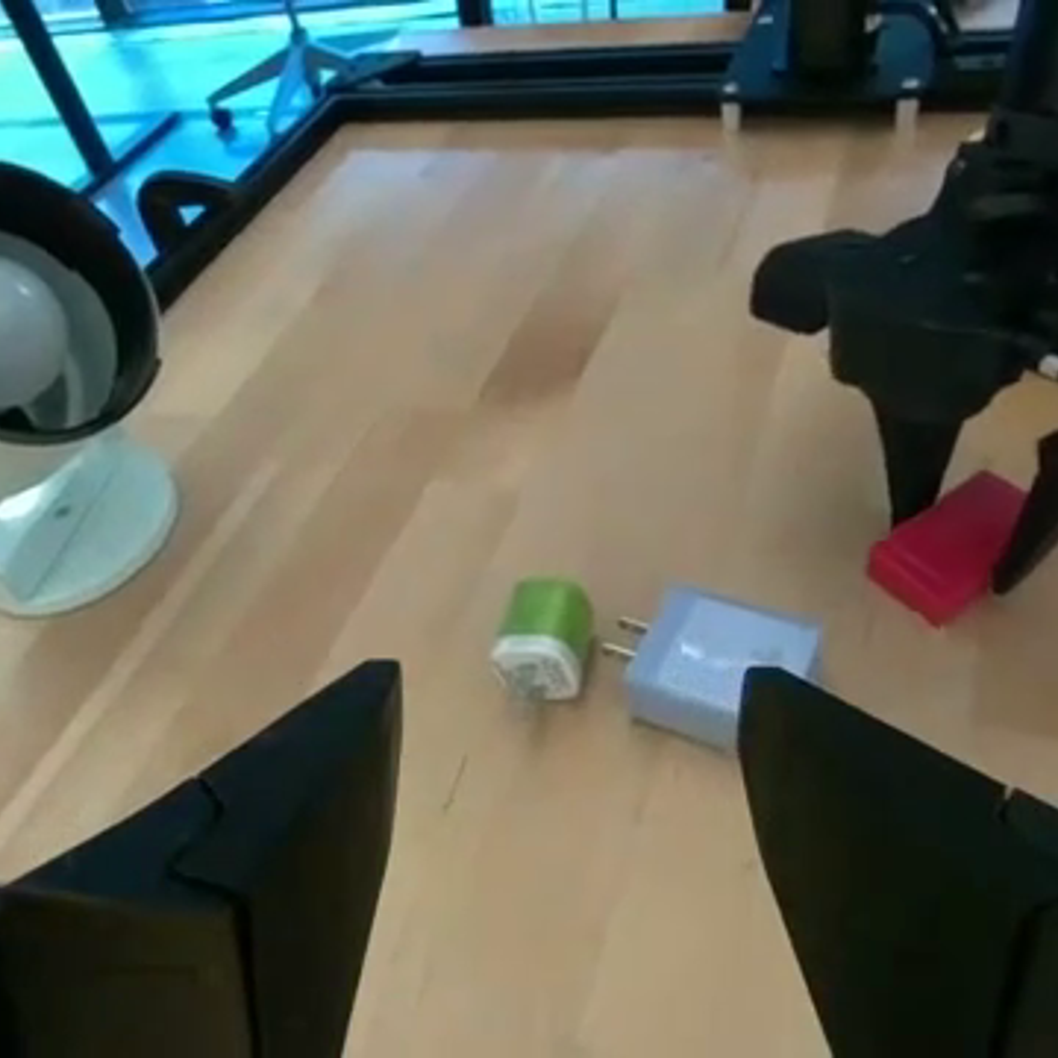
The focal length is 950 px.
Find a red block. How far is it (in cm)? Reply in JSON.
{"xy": [930, 559], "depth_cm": 33.9}
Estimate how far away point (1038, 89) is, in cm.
26.2
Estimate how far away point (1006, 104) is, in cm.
27.5
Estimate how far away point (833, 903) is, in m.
0.08
